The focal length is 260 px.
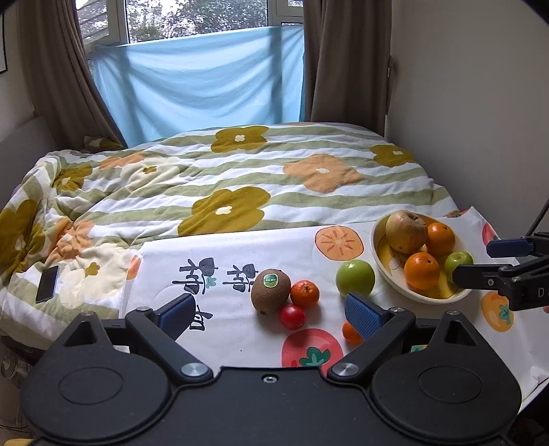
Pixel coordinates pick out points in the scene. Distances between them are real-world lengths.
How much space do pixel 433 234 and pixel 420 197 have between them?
1.711ft

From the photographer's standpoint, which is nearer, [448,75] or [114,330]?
[114,330]

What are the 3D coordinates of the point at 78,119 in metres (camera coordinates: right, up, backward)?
(-1.227, 0.761, -1.162)

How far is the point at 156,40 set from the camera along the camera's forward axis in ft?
3.43

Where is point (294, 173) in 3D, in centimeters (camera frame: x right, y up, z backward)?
(9.0, 24.1, -92.2)

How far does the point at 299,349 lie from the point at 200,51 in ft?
5.12

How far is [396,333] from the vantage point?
0.08 meters

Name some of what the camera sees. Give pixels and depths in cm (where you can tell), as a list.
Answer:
- mandarin (305, 294): 31.8 cm
- phone (47, 283)
- cloth (233, 319): 32.2 cm
- kiwi (270, 291): 31.3 cm
- tomato (292, 316): 30.0 cm
- green apple (355, 278): 31.4 cm

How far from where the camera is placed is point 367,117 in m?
1.41

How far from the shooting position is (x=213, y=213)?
767mm

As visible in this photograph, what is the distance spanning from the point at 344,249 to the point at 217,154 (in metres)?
0.84

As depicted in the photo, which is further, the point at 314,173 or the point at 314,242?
the point at 314,173

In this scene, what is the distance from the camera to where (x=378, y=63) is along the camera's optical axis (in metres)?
1.15

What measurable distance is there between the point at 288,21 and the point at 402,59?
698mm

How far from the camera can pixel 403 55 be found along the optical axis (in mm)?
987

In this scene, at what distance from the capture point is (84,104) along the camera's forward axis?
109.5 cm

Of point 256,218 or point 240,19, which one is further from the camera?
point 240,19

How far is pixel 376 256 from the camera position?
348mm
